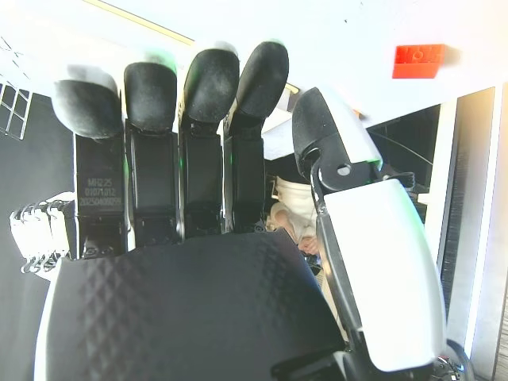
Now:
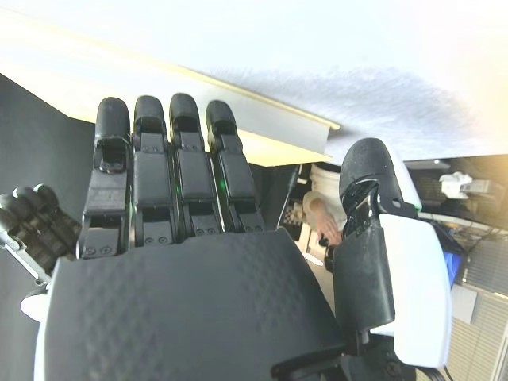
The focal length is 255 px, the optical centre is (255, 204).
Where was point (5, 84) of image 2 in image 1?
[39, 102]
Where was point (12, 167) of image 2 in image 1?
[37, 160]
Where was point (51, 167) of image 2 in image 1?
[66, 162]
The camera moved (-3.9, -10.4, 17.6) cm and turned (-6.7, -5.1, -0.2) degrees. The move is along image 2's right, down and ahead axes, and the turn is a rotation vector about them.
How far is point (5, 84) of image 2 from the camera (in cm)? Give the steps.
Match in image 1: (39, 102)
Lens distortion: too large to triangulate
Depth ≈ 37.4 cm
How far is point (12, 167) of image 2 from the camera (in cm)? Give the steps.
Match in image 1: (37, 160)
Lens distortion: too large to triangulate
Depth ≈ 38.8 cm
